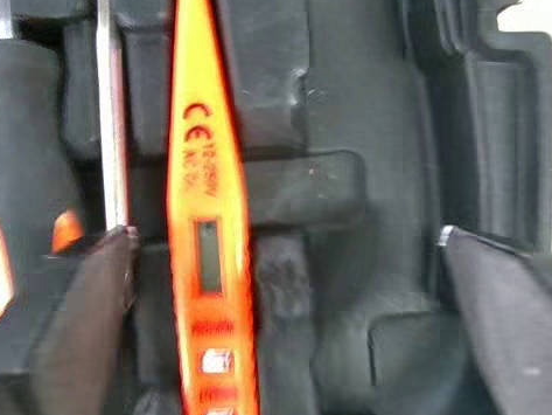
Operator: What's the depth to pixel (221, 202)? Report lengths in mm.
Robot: 99 millimetres
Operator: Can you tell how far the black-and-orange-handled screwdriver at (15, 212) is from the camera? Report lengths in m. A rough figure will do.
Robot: 0.09 metres
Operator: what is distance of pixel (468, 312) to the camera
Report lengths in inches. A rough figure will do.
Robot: 4 inches
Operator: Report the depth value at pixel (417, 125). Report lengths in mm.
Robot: 120 millimetres
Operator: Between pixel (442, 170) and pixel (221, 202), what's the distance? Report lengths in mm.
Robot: 58 millimetres
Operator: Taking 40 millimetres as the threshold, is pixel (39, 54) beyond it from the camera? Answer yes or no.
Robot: yes
